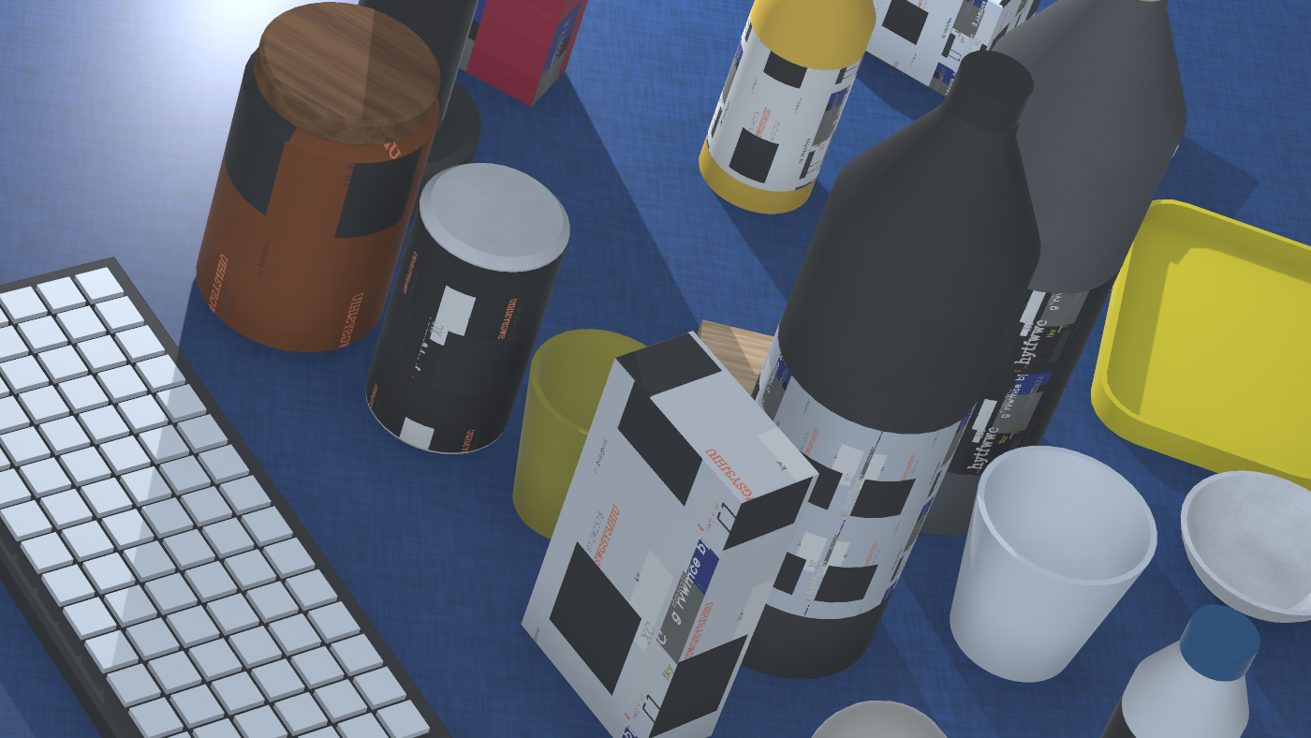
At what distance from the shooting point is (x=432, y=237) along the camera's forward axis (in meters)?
1.718

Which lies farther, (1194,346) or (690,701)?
(1194,346)

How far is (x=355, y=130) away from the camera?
172.3cm

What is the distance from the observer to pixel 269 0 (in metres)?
1.985

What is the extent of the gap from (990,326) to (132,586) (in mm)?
368

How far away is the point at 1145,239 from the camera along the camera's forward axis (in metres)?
2.023

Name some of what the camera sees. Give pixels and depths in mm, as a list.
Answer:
- can (466, 307): 1729 mm
- box (667, 542): 1631 mm

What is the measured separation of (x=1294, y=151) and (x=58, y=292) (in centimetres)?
68.5

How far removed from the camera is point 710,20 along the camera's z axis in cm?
206.3

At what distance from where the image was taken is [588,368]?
1773 millimetres

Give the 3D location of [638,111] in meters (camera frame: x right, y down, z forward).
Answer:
(-0.009, -0.126, 1.997)

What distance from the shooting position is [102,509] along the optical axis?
66.81 inches

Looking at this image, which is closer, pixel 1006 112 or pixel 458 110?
pixel 1006 112

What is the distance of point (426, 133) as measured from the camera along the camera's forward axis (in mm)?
1754

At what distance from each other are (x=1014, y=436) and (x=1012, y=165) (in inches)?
9.40

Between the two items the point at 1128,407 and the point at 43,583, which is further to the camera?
the point at 1128,407

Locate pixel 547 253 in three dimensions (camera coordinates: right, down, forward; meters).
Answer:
(-0.046, -0.049, 1.724)

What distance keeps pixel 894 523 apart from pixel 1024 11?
0.466 metres
